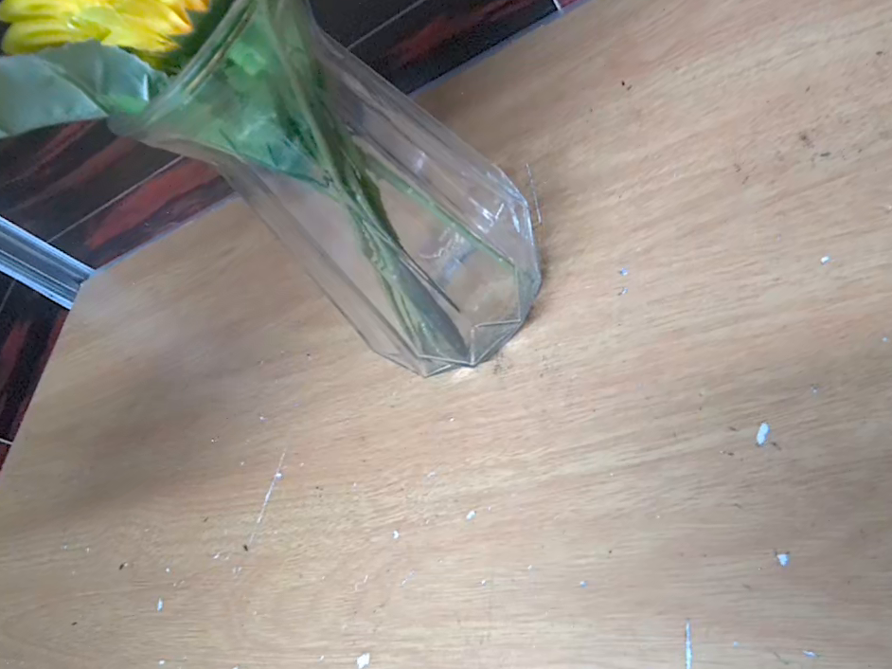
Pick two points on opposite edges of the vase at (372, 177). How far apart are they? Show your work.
Actual span ≈ 17.6 cm
Edge pixels: (206, 36), (528, 310)
Span in pixels = √((528 - 206)² + (310 - 36)²) = 423 px
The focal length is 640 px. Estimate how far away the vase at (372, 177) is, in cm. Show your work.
Depth = focal length · actual span / span in pixels = 640 · 17.6 / 423 = 26.6 cm
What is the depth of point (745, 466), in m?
0.245
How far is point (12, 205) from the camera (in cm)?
69.8
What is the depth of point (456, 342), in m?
0.322
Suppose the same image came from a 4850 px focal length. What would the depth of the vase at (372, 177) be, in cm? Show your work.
Depth = focal length · actual span / span in pixels = 4850 · 17.6 / 423 = 201.8 cm
